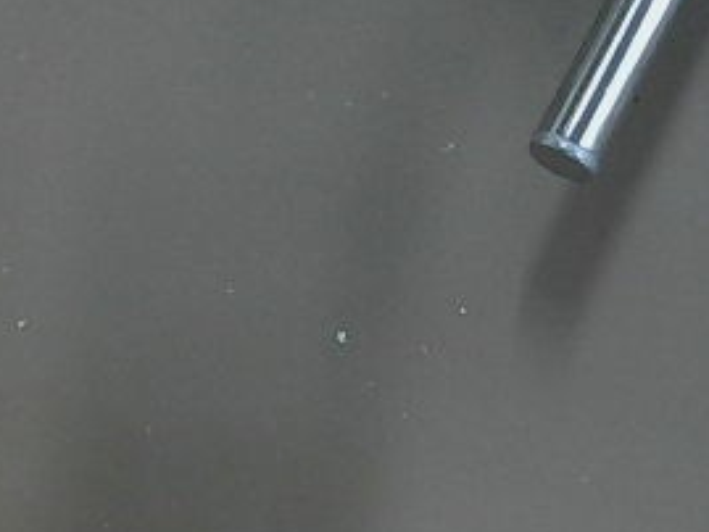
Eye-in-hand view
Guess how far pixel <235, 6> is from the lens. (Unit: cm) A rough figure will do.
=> 39
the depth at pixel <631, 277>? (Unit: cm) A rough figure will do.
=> 36
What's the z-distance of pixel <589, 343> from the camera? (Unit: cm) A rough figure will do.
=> 36
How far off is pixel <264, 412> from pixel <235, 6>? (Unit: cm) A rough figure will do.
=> 13
